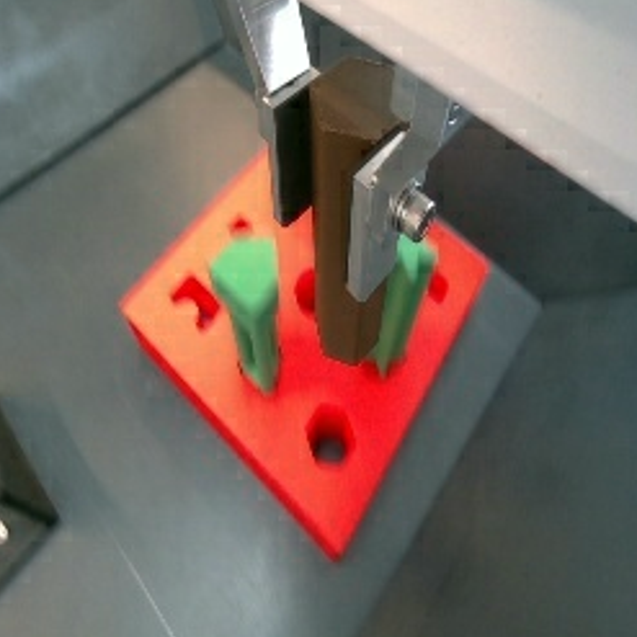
In this image, the depth of the point at [161, 566] is roughly 11.9 inches.
The distance between the lens and the point at [99, 545] is 12.1 inches.
From the viewpoint of this photo, the point at [161, 424] is 13.7 inches away.
The point at [571, 212] appears at a camera distance of 13.7 inches.
Judging by eye, the point at [254, 192] is 15.3 inches from the camera.
The point at [238, 68] appears at a camera distance of 21.4 inches.
